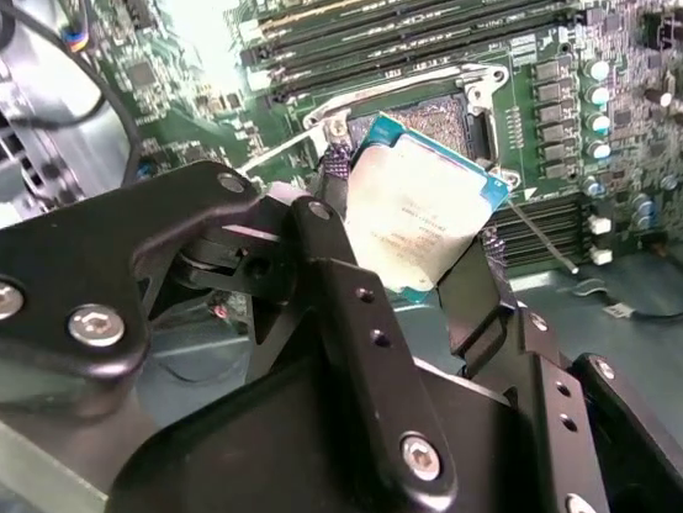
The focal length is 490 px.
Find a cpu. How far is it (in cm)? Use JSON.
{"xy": [412, 212], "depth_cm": 14.4}
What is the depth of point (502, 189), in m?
0.144
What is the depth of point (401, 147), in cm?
13.5
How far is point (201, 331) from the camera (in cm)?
33.4
